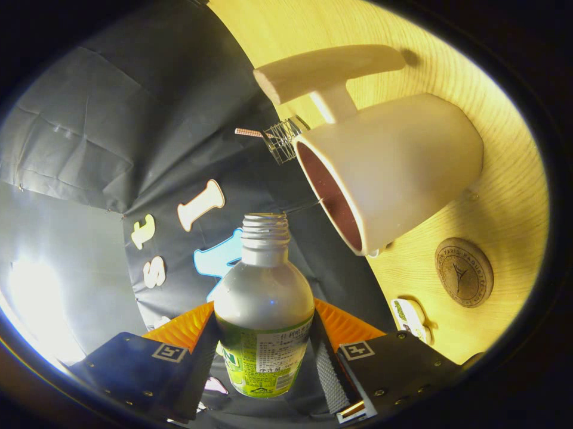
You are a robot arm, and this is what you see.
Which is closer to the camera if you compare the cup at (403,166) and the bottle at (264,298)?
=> cup
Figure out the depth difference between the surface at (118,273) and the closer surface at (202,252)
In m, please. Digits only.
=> 0.162
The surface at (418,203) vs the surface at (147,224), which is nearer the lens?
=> surface at (418,203)
